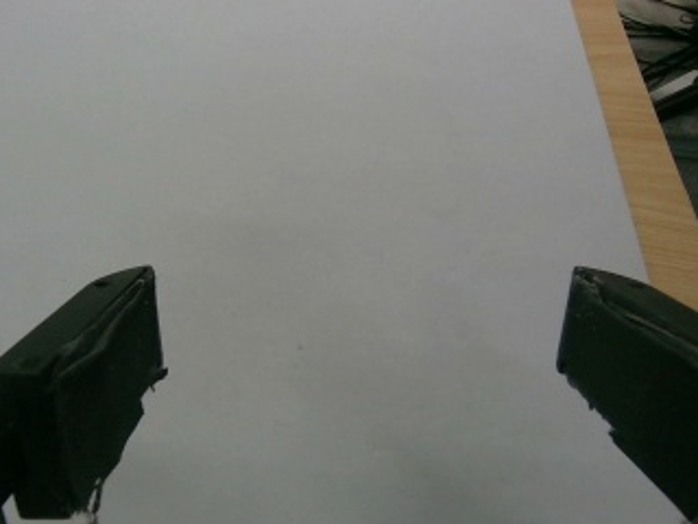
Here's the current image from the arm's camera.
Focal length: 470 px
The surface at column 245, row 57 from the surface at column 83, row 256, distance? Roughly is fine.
approx 143 millimetres

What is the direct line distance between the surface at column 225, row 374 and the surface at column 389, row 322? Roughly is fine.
It comes to 56 millimetres.

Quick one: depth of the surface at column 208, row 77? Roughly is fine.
The depth is 240 millimetres.

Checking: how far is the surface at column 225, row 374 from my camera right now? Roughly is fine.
145 millimetres from the camera.

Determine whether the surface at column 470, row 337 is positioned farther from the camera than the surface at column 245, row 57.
No

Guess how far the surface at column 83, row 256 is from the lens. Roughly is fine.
The depth is 168 millimetres.

